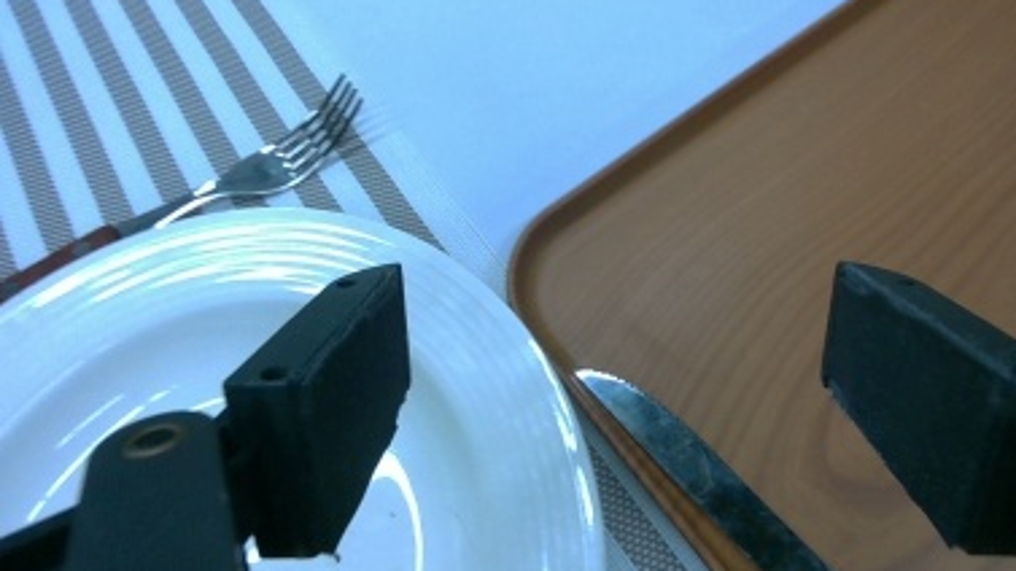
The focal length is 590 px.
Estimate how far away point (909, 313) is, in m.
0.078
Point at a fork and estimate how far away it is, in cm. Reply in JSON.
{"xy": [287, 160], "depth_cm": 24.3}
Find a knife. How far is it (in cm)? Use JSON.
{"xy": [664, 437], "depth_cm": 18.2}
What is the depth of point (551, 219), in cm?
21.2
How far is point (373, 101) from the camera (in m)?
0.255
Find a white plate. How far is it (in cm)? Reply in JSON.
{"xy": [128, 335], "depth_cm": 18.2}
